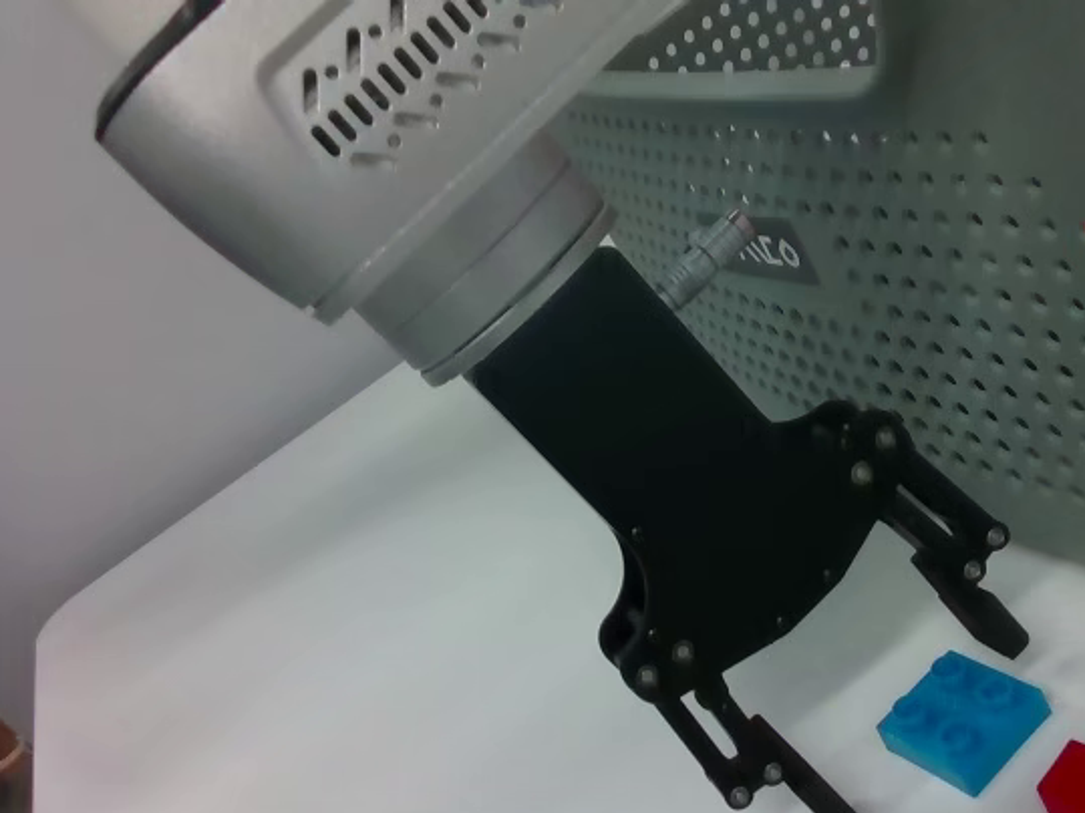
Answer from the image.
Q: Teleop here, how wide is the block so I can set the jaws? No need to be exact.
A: Close to 3 cm.
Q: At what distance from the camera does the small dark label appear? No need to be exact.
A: 35 cm from the camera.
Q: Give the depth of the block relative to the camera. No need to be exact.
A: About 31 cm from the camera.
